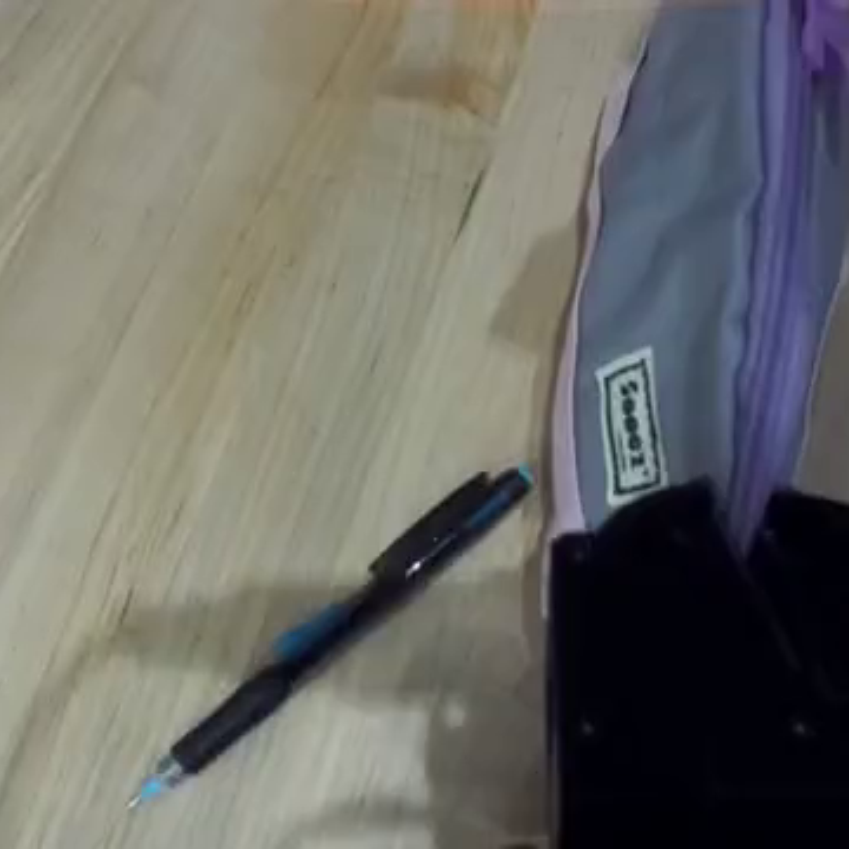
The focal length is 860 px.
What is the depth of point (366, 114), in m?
0.31
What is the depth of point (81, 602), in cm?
25.5
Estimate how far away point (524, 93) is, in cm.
32.3
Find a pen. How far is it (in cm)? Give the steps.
Pixel: (468, 515)
Edges: (129, 802), (522, 467)
Size in the image = √((522 - 129)² + (802 - 467)²) = 516 px
Actual size ≈ 14.8 cm
Depth = focal length × actual size / size in the image = 860 × 14.8 / 516 = 24.7 cm
